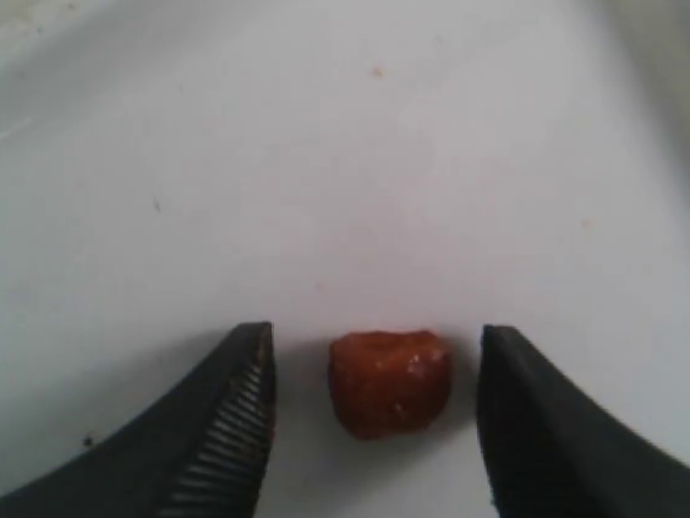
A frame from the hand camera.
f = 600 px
The estimated width of the loose date is 2.4 cm.
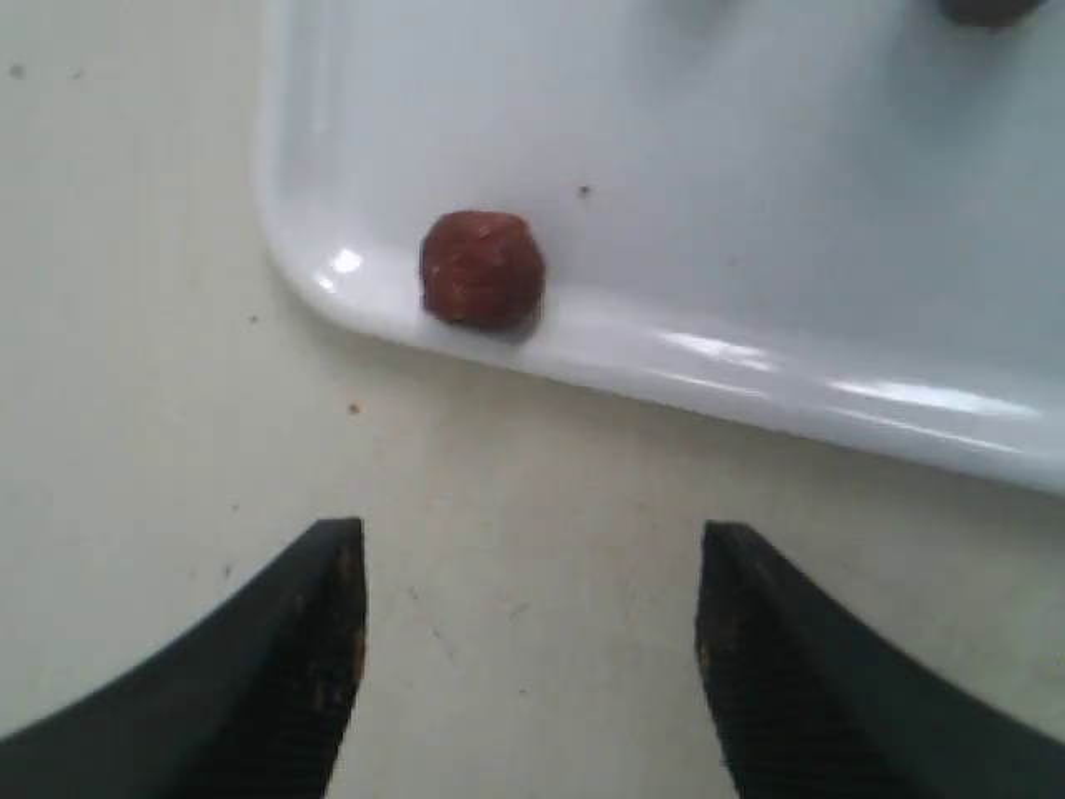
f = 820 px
The estimated width of the rim date is 2.7 cm.
